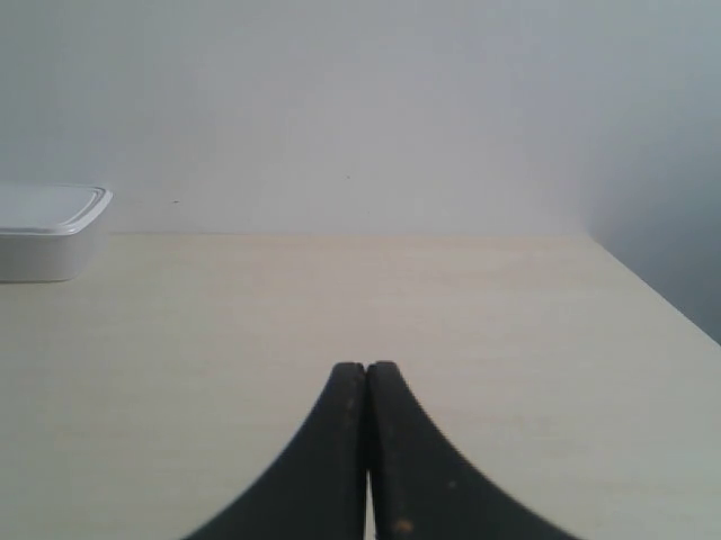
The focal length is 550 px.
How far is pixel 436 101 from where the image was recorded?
67.5 cm

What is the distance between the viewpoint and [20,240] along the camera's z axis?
21.90 inches

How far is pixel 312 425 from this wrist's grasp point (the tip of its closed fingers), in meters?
0.03

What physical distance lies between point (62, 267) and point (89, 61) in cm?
22.8

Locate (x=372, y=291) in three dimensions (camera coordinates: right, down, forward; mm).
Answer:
(15, 48, 605)

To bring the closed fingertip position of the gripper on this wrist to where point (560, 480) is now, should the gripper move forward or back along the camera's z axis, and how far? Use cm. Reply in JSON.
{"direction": "forward", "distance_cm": 26.6}

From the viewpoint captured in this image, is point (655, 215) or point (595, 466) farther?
point (655, 215)

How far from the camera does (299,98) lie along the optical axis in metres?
0.66

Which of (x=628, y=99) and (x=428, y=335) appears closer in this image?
(x=428, y=335)

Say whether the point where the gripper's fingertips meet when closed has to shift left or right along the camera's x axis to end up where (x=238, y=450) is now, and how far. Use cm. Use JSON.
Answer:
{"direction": "left", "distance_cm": 8.6}

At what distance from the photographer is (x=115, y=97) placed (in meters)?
0.64

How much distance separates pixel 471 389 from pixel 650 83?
0.47 m

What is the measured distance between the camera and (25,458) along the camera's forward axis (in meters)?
0.37

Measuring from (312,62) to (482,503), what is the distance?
0.63m

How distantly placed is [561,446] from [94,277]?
48.3 cm

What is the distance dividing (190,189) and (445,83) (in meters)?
0.34

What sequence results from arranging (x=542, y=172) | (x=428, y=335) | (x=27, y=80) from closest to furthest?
(x=428, y=335)
(x=27, y=80)
(x=542, y=172)

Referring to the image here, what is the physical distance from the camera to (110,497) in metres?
0.35

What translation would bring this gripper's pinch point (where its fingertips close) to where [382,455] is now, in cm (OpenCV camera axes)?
(0.2, -0.3, -3.8)

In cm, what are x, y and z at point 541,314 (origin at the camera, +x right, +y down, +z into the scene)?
(19.2, 7.0, 58.7)

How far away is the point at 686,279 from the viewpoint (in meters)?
0.84

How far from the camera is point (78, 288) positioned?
57.3 centimetres

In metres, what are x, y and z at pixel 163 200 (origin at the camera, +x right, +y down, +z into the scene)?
(-0.244, -0.059, 0.697)

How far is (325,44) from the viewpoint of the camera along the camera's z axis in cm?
63.2

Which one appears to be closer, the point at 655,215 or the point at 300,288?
the point at 300,288

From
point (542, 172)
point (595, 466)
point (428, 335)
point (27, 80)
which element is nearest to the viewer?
point (595, 466)

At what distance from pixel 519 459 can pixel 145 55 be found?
0.55 metres
